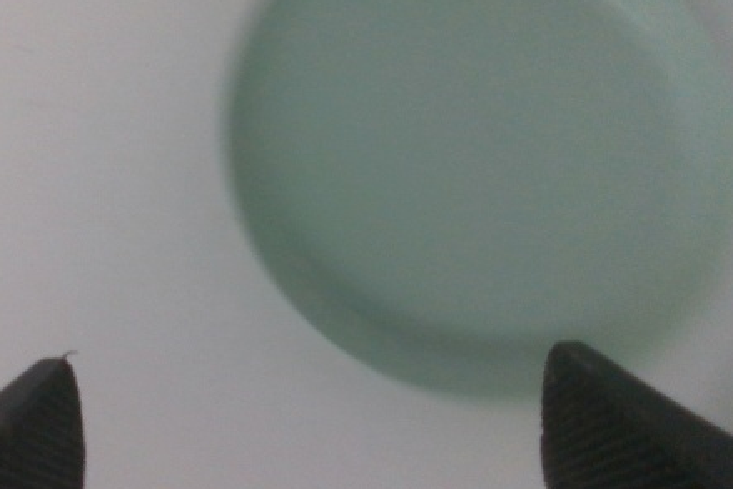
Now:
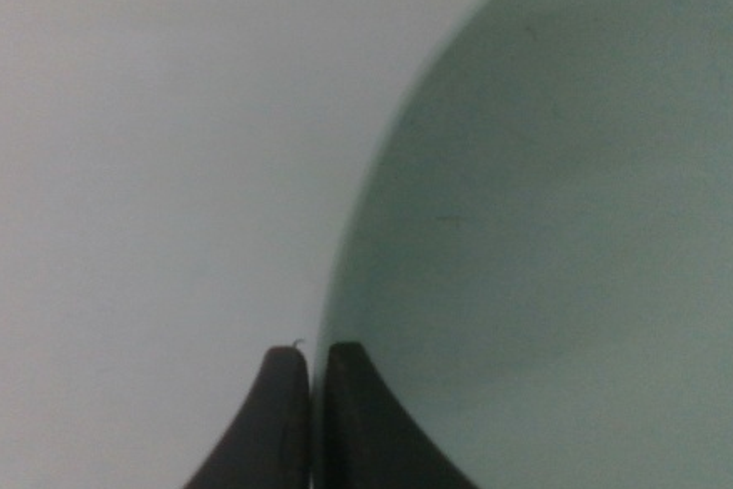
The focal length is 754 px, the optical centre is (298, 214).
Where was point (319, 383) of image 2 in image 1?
on the gripper
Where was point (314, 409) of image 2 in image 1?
on the gripper
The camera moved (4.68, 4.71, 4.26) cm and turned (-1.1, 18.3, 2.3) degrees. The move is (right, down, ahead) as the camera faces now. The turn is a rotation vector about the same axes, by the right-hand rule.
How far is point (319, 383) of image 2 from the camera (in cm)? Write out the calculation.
Match in image 1: it moves with the camera, so can't triangulate
Depth by eye: about 11.5 cm
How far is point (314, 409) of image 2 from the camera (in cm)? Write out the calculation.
Match in image 1: it moves with the camera, so can't triangulate
Depth by eye: about 11.3 cm
